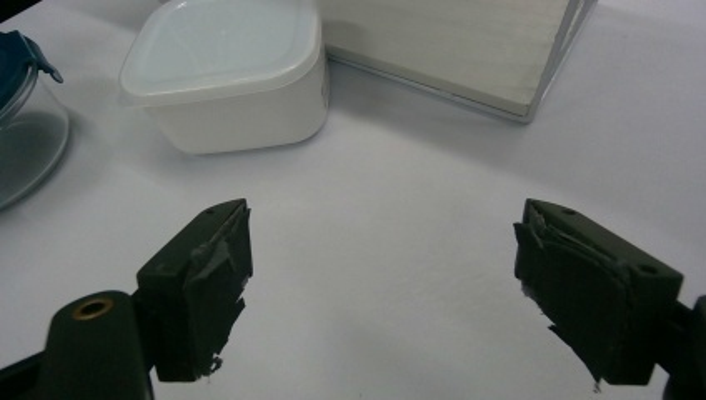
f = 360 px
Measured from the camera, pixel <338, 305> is 19 centimeters away.
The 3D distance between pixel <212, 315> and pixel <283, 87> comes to 16 centimeters.
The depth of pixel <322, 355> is 18 centimeters.
